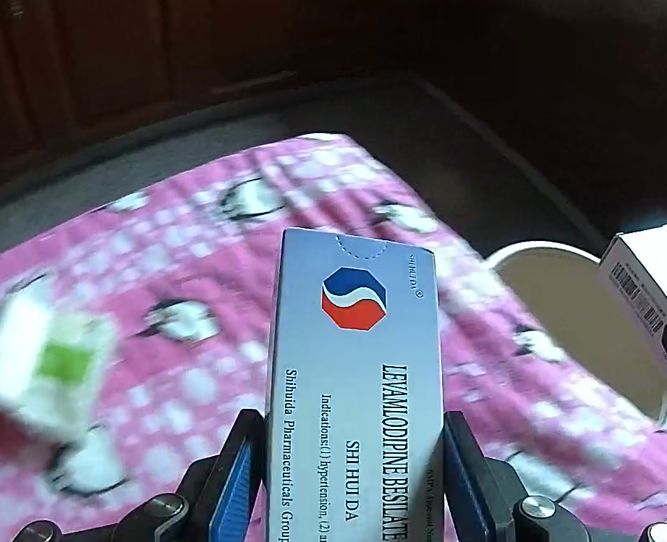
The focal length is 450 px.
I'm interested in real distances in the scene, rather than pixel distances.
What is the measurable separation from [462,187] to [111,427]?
3.843ft

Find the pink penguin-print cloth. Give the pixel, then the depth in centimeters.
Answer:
(139, 307), 28.2 centimeters

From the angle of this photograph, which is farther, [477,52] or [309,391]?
[477,52]

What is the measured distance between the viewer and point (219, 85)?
3.992 feet

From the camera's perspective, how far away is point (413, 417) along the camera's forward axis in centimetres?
10.4

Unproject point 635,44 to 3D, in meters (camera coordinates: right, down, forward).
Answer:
(0.707, -0.570, 0.787)

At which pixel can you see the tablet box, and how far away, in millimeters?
(352, 422), 102 millimeters

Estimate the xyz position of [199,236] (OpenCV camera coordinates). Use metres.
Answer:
(-0.100, -0.027, 0.323)

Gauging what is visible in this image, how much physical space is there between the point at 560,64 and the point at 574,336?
0.867m

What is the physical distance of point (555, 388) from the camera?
252 millimetres

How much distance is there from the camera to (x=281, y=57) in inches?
49.15

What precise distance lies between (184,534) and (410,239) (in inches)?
11.22

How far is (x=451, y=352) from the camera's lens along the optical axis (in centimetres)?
27.4

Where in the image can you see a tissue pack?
(39, 357)

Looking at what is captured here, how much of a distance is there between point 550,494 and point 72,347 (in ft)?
0.954

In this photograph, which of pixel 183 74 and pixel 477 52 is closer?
pixel 183 74

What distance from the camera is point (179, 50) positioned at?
105.4 cm

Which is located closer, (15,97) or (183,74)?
(15,97)

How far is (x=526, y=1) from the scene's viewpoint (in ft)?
3.304

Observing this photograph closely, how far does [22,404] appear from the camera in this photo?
0.597ft
